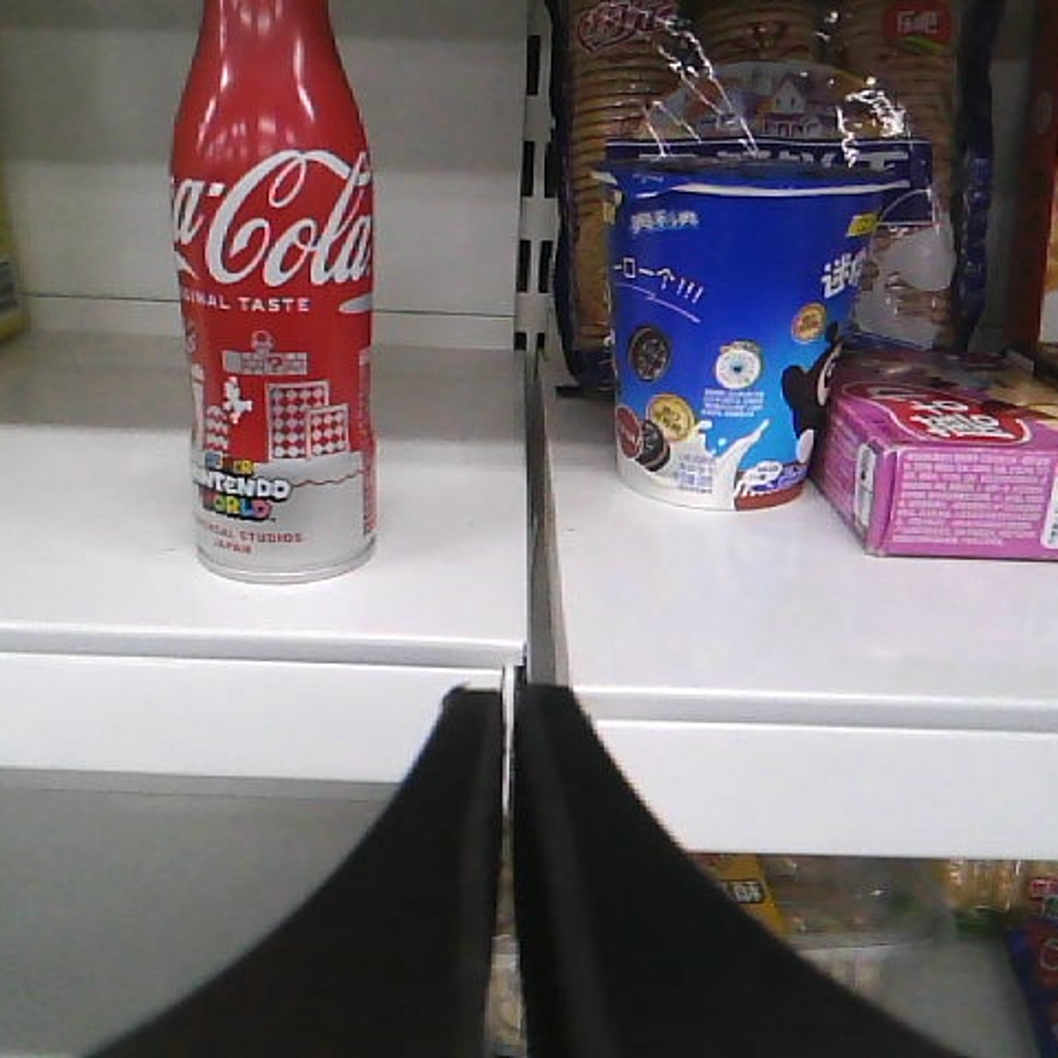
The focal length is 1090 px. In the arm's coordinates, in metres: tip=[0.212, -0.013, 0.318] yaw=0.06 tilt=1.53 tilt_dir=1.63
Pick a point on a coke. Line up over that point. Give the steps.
Coke: pixel (272, 289)
Going straight down, the gripper lands: below the picture
Error right in the picture ≈ -0.057 m
Error up in the picture ≈ 0.172 m
Picture right, in the arm's axes = (cos(yaw), sin(yaw)) = (cos(0.06), sin(0.06)) = (0.998, 0.060)
Picture up, in the arm's axes = (-sin(yaw), cos(yaw)) = (-0.060, 0.998)
Move = error right × picture right + error up × picture up = -0.057 × (0.998, 0.060) + 0.172 × (-0.060, 0.998) = (-0.067, 0.168) m
New position = tip + move = (0.212, -0.013) + (-0.067, 0.168) = (0.145, 0.155) m
Length of the move = √((-0.067)² + 0.168²) = 0.181 m
Lined up before the move (within 0.02 m)? 0.181 ≥ 0.02, so no
